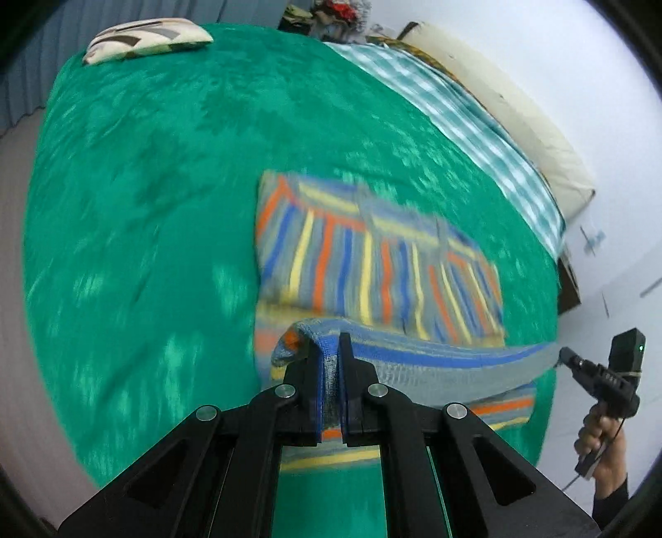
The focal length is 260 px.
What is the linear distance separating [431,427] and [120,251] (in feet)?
0.775

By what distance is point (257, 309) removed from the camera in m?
0.199

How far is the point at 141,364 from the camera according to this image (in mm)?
135

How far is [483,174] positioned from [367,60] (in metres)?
0.959

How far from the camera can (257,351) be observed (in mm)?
183

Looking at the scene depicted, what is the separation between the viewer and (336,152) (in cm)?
35.9

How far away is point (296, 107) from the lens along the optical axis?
1.279 ft

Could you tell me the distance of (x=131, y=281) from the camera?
0.156 meters

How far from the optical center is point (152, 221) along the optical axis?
186 millimetres

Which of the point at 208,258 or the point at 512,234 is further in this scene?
the point at 512,234

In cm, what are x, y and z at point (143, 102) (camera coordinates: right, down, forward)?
(-28.5, -27.1, 24.3)

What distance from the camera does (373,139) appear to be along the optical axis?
1.467 feet

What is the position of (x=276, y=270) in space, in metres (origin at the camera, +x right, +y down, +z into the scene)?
(-0.044, -0.007, 0.211)

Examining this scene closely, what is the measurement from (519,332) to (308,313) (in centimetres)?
40.7

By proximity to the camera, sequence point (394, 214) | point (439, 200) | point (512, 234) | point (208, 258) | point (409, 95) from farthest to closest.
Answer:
point (409, 95), point (512, 234), point (439, 200), point (394, 214), point (208, 258)

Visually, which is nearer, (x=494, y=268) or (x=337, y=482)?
(x=337, y=482)

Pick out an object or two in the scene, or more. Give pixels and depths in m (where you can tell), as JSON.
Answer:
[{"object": "checked sheet", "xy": [476, 120], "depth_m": 1.027}, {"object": "striped knit sweater", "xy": [372, 265], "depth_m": 0.268}, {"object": "patterned pillow", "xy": [145, 37]}, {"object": "green bedspread", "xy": [165, 186], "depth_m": 0.208}, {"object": "grey hem", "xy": [455, 364]}]

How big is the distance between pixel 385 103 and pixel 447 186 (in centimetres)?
40.9
